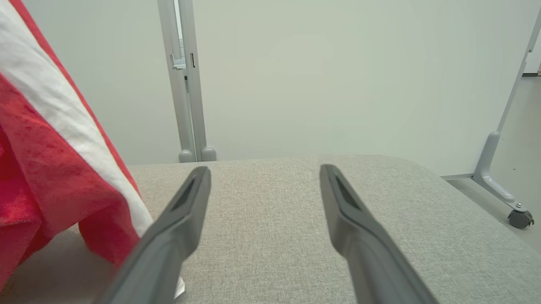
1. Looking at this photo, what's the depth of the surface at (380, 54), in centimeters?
Somewhere near 68.8 centimeters.
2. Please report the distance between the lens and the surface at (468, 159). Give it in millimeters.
Roughly 849 millimeters.
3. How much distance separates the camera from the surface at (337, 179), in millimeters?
Estimated at 103 millimeters.
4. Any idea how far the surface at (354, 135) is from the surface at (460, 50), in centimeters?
Straight line: 33.1 centimeters.
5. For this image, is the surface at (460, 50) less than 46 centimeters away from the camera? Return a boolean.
false
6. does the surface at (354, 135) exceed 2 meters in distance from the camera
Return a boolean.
false
